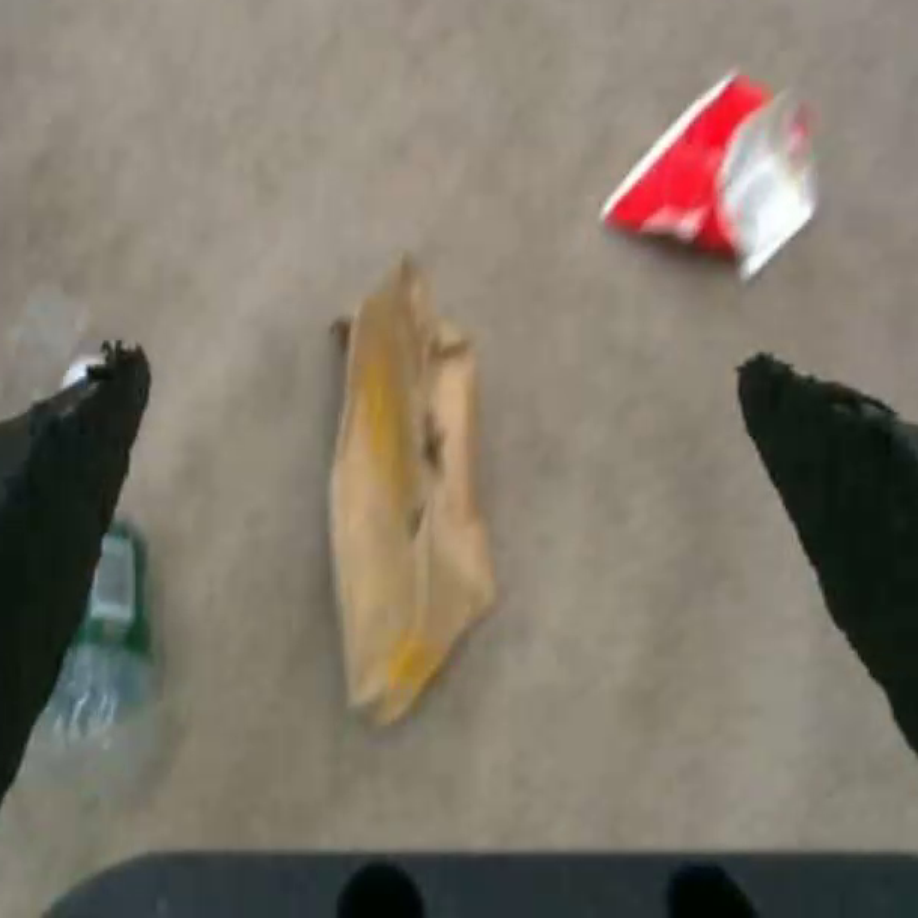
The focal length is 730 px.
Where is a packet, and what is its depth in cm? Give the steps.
Pixel: (720, 173)
Edge pixels: (678, 242), (798, 107)
Apparent span = √((798 - 678)² + (242 - 107)²) = 181 px
Actual span ≈ 13.1 cm
Depth = focal length · actual span / apparent span = 730 · 13.1 / 181 = 52.8 cm
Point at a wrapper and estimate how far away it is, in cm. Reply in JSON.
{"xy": [410, 512], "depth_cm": 36.9}
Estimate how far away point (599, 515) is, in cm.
42.1
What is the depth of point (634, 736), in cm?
37.2
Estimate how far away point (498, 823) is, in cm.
35.4
